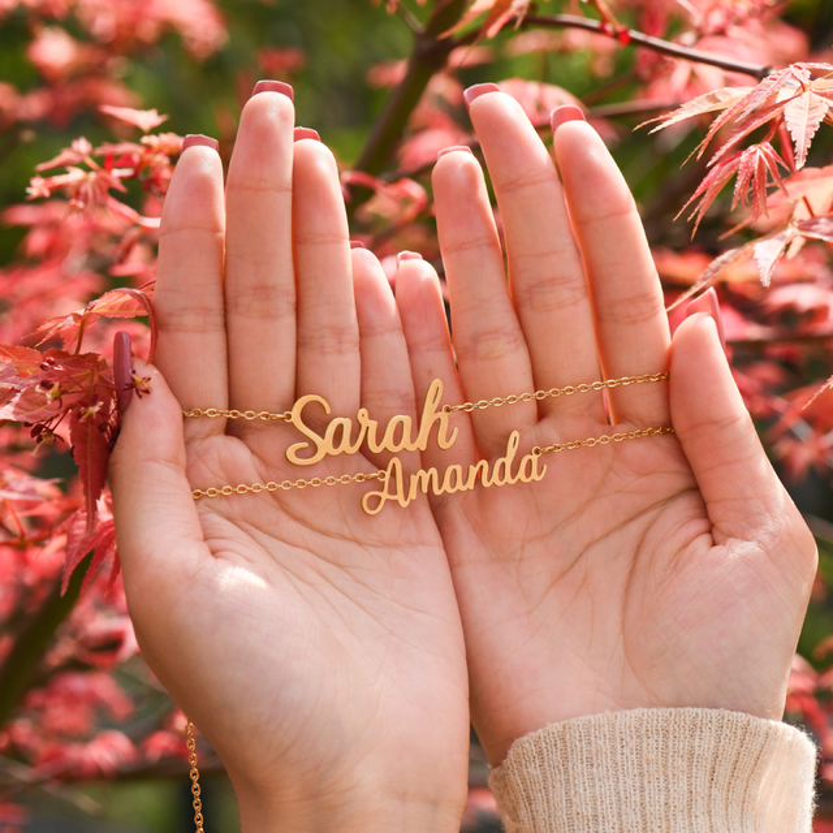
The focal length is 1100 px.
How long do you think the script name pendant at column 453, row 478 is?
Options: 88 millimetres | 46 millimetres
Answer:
46 millimetres
